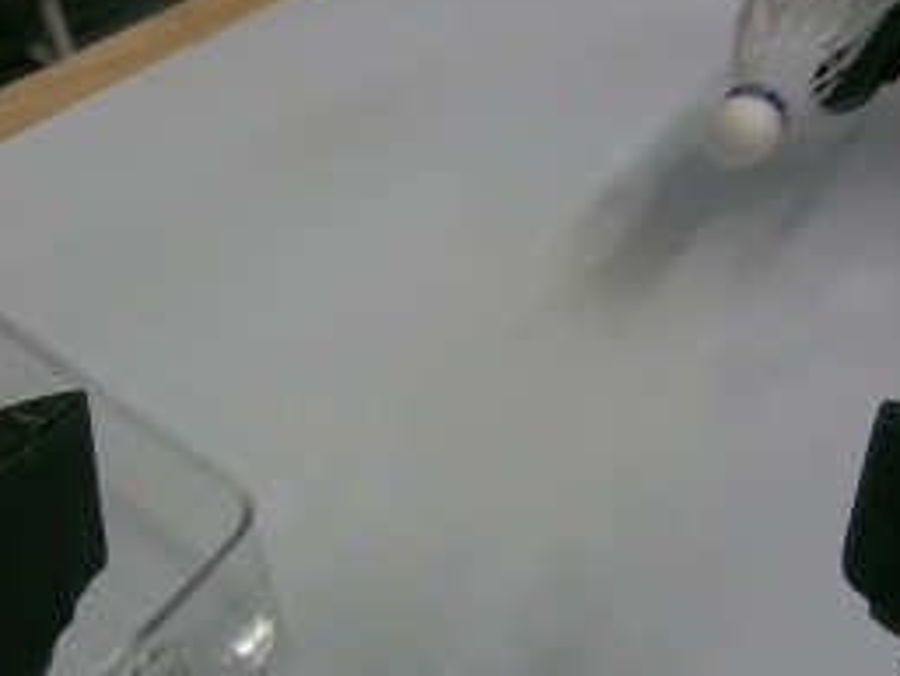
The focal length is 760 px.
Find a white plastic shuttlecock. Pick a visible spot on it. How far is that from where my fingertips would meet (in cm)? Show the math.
Where the fingertips would meet: pixel (467, 446), depth ≈ 11.4 cm
White plastic shuttlecock: pixel (814, 15), depth ≈ 27.9 cm
Forward = object depth − fingertip depth = 27.9 − 11.4 = 16.5 cm
Right of the fingertips ≈ 14.3 cm
Down from the fingertips ≈ -14.8 cm
Total distance = √(forward² + right² + down²) = √(16.5² + 14.3² + (-14.8)²) = 26.4 cm
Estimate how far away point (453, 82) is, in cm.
46.1
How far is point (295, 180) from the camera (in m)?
0.397
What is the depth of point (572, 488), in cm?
27.3
